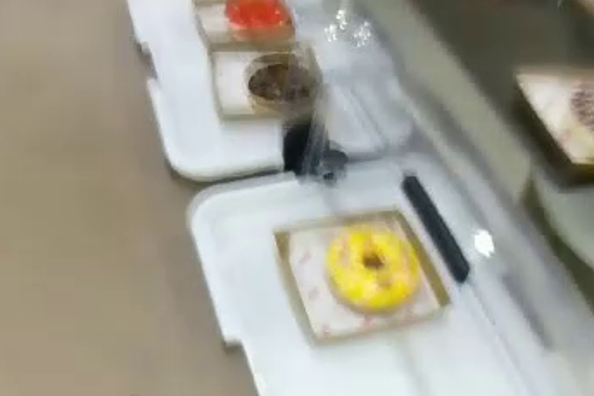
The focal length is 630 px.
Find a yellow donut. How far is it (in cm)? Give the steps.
Location: (373, 268)
Edges: (328, 269), (420, 269)
Apparent size = 420 − 328 = 92 px
Real size ≈ 9.1 cm
Distance from the camera = focal length × real size ÷ apparent size = 630 × 9.1 ÷ 92 = 62.3 cm
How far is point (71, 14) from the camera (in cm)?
92.3
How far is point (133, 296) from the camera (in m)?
0.612
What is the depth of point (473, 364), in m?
0.582
